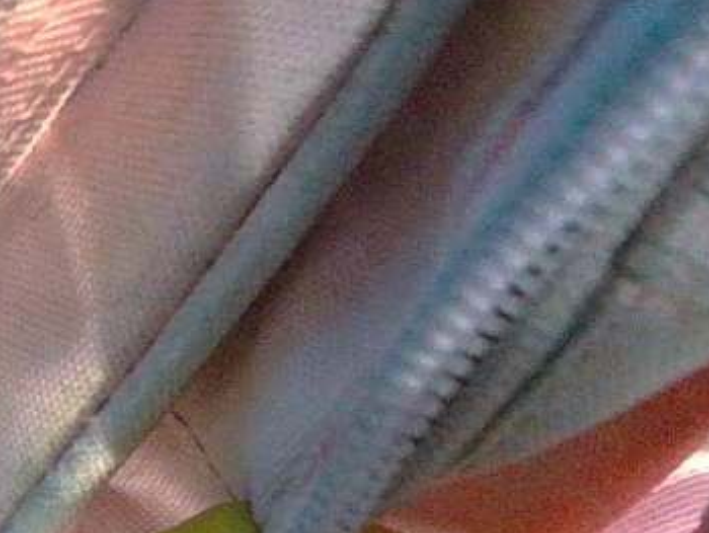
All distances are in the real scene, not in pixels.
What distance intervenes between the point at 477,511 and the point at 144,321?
0.048 metres

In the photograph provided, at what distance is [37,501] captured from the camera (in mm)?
87

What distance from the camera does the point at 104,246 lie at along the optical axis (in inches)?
3.10

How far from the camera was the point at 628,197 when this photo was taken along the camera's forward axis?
65 mm

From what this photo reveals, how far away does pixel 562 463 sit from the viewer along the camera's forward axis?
96 mm

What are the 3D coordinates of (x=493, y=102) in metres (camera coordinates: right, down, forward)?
(0.012, -0.015, 0.073)

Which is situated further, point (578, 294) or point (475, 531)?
point (475, 531)

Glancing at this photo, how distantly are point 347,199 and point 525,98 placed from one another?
0.81 inches

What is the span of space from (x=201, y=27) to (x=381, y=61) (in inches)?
0.68

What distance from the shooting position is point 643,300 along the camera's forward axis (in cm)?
7.1

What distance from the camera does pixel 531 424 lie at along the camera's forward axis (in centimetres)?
7.6

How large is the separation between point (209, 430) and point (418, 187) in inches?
1.53

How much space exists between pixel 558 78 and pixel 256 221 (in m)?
0.030

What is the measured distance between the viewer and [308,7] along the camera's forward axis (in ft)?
0.229

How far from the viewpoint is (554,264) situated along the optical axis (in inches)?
2.59

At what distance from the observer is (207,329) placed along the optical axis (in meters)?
0.080

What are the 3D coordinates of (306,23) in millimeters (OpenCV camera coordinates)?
(-4, -22, 70)

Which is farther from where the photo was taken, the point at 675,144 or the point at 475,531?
the point at 475,531

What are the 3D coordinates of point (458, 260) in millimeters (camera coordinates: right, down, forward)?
(8, -1, 67)

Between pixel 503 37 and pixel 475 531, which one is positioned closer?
pixel 503 37

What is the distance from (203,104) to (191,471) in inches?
1.83
